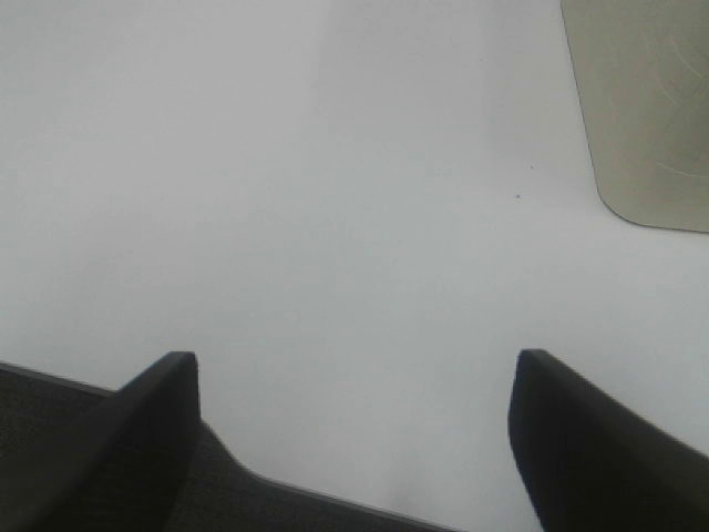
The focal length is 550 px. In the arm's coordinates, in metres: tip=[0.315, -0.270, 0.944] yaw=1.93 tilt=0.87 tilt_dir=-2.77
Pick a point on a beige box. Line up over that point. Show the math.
Beige box: pixel (648, 111)
Where the gripper would land: (348, 489)
Error right in the image ≈ 0.191 m
Error up in the image ≈ 0.218 m
Image right, in the arm's axes = (cos(yaw), sin(yaw)) = (cos(1.93), sin(1.93)) = (-0.352, 0.936)
Image up, in the arm's axes = (-sin(yaw), cos(yaw)) = (-0.936, -0.352)
Move = error right × image right + error up × image up = 0.191 × (-0.352, 0.936) + 0.218 × (-0.936, -0.352) = (-0.271, 0.102) m
Goal = tip + move = (0.315, -0.270) + (-0.271, 0.102) = (0.044, -0.168) m
Length of the move = √((-0.271)² + 0.102²) = 0.290 m
Lined up to begin with (within 0.02 m)? 0.290 ≥ 0.02, so no
